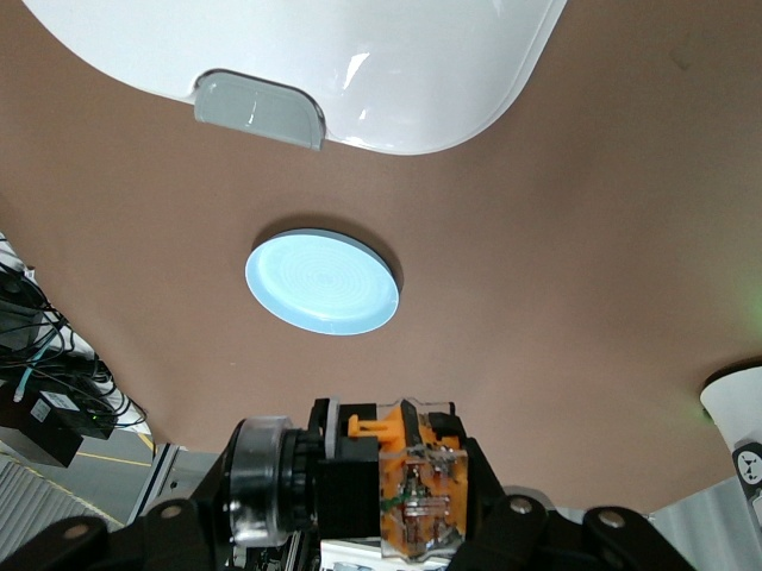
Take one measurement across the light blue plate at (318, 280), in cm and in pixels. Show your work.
True span ≈ 18.3 cm
Edges: (246, 262), (398, 300)
Apparent span = √((398 − 246)² + (300 − 262)²) = 157 px
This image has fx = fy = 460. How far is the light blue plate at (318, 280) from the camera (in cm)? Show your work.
Depth = focal length × true span ÷ apparent span = 460 × 18.3 ÷ 157 = 53.6 cm
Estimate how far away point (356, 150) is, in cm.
41.8
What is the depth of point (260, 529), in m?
0.118
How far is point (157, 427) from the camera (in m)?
1.043
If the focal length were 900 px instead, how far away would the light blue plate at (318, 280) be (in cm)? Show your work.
Depth = focal length × true span ÷ apparent span = 900 × 18.3 ÷ 157 = 104.9 cm
